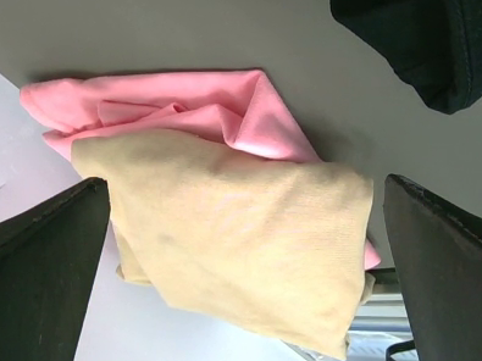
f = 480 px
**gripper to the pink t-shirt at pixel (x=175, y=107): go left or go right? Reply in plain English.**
From the hand's current position, the pink t-shirt at pixel (x=175, y=107) is to the left.

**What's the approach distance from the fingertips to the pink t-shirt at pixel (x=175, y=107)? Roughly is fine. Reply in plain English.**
The forward distance from the fingertips along the gripper's axis to the pink t-shirt at pixel (x=175, y=107) is 11cm.

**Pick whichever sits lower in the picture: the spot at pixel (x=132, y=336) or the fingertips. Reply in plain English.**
The spot at pixel (x=132, y=336) is lower in the picture.

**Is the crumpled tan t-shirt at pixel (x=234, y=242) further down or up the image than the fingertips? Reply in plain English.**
In the image, the crumpled tan t-shirt at pixel (x=234, y=242) appears further down.

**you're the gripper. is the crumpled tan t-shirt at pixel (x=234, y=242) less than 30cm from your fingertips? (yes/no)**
yes

